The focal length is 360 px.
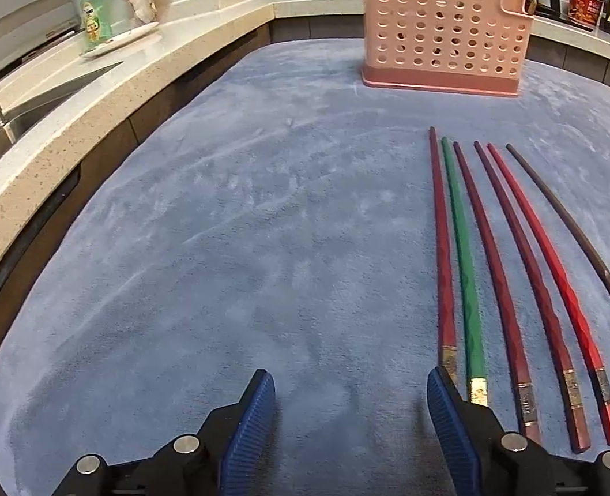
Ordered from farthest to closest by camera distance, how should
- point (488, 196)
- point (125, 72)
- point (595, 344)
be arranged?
point (125, 72) > point (488, 196) > point (595, 344)

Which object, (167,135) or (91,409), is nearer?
(91,409)

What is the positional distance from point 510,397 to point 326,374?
0.08 m

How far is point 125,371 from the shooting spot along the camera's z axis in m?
0.16

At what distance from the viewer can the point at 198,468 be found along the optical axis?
0.07m

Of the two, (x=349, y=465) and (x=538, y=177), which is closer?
(x=349, y=465)

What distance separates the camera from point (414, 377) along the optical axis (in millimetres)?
140

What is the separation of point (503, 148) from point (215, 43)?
468mm

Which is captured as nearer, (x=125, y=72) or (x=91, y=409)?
(x=91, y=409)

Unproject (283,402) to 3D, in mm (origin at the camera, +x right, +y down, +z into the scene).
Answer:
(-10, 65, 140)

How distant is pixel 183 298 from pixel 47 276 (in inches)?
5.22

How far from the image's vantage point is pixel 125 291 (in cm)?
19.4

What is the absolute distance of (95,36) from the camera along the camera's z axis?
0.72 meters

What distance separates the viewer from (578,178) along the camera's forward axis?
0.739ft

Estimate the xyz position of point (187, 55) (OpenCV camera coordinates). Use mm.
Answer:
(-175, -277, 438)

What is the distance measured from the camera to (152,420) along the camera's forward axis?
0.14m

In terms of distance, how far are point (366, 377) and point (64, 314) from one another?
18.9 cm

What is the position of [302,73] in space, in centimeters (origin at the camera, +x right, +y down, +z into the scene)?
(-0.8, -21.7, 40.4)

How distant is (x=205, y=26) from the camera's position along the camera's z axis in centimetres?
52.3

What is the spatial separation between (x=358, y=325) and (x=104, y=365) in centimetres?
13.6

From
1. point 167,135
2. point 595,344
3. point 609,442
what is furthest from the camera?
point 167,135

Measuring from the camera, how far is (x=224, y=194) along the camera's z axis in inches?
9.55

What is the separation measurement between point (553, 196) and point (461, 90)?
18.5 cm
